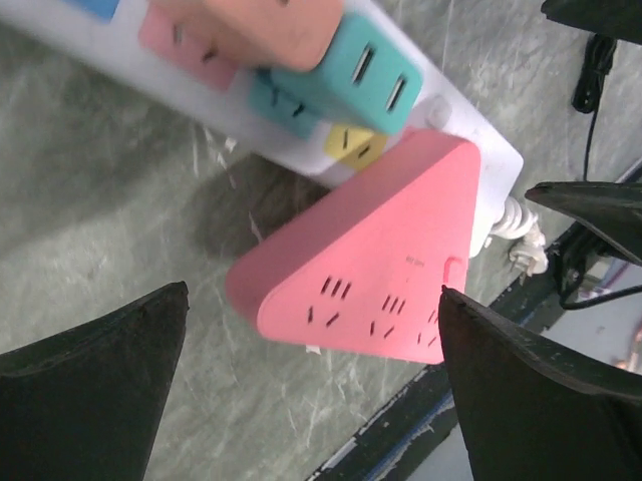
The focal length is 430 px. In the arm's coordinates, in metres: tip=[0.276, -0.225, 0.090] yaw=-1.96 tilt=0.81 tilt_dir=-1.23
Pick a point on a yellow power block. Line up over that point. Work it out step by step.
Yellow power block: at (355, 145)
Spot straight below the gripper: (264, 262)
Offset right in the image ≈ 0.059 m
Offset up in the image ≈ 0.039 m
Image right, in the arm's axes = (cos(yaw), sin(yaw)) = (cos(-1.96), sin(-1.96)) = (-0.379, -0.925)
Image up, in the arm's axes = (-sin(yaw), cos(yaw)) = (0.925, -0.379)
Move = offset right · image right + offset up · image up = 0.059 · (-0.379, -0.925) + 0.039 · (0.925, -0.379) = (0.014, -0.069) m
Target = tip + move = (0.276, -0.225) + (0.014, -0.069) = (0.290, -0.294) m
Length of the move = √(0.014² + (-0.069)²) = 0.070 m
Lined up before the move (within 0.02 m)? 0.070 ≥ 0.02, so no
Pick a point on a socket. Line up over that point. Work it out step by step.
Socket: at (334, 286)
Spot straight below the gripper: (264, 262)
Offset right in the image ≈ 0.026 m
Offset up in the image ≈ -0.014 m
Image right, in the arm's axes = (cos(yaw), sin(yaw)) = (cos(-1.96), sin(-1.96)) = (-0.379, -0.925)
Image up, in the arm's axes = (-sin(yaw), cos(yaw)) = (0.925, -0.379)
Move = offset right · image right + offset up · image up = 0.026 · (-0.379, -0.925) + (-0.014) · (0.925, -0.379) = (-0.023, -0.019) m
Target = tip + move = (0.276, -0.225) + (-0.023, -0.019) = (0.253, -0.244) m
Length of the move = √((-0.023)² + (-0.019)²) = 0.030 m
Lined up before the move (within 0.02 m)? 0.030 ≥ 0.02, so no
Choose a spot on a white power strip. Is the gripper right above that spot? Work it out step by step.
White power strip: at (100, 40)
Spot straight below the gripper: (264, 262)
Offset right in the image ≈ -0.044 m
Offset up in the image ≈ 0.080 m
Image right, in the arm's axes = (cos(yaw), sin(yaw)) = (cos(-1.96), sin(-1.96)) = (-0.379, -0.925)
Image up, in the arm's axes = (-sin(yaw), cos(yaw)) = (0.925, -0.379)
Move = offset right · image right + offset up · image up = -0.044 · (-0.379, -0.925) + 0.080 · (0.925, -0.379) = (0.091, 0.010) m
Target = tip + move = (0.276, -0.225) + (0.091, 0.010) = (0.367, -0.215) m
Length of the move = √(0.091² + 0.010²) = 0.092 m
Lined up (within 0.02 m)? 0.092 ≥ 0.02, so no
